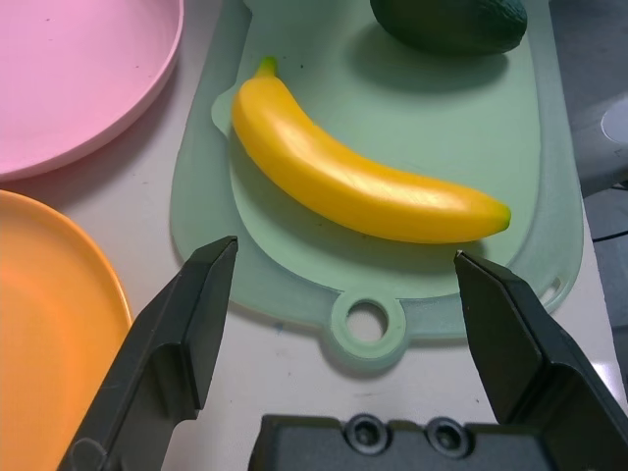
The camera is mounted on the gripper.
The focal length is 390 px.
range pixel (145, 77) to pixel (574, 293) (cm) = 26.2
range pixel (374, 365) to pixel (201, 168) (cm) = 13.7
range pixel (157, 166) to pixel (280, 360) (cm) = 12.6
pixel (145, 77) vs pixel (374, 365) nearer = pixel (374, 365)
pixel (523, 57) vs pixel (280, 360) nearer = pixel (280, 360)
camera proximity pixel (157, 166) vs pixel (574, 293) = pixel (574, 293)
